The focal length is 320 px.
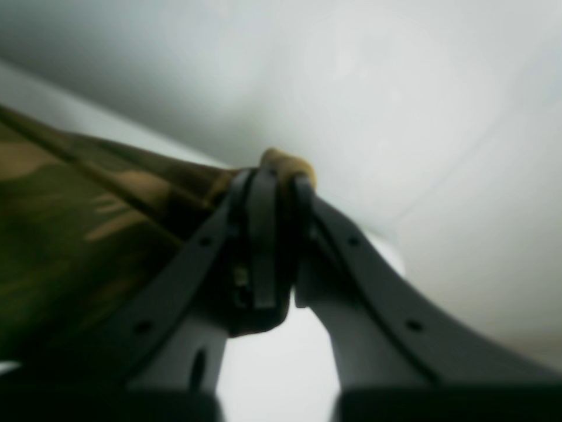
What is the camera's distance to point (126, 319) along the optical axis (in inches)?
2.41

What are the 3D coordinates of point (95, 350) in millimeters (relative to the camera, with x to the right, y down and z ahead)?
(-32, 24, 54)

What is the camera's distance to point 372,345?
6.4cm

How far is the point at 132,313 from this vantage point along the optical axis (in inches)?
2.46

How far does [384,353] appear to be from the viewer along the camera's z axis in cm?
5.9

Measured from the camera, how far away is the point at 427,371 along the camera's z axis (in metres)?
0.050

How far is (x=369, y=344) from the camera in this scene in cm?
6.5

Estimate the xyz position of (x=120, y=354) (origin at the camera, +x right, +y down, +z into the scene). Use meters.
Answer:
(-0.027, 0.024, 0.053)

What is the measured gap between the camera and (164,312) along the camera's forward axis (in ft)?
0.207

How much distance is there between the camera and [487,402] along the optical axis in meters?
0.037

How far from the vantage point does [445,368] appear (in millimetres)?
50
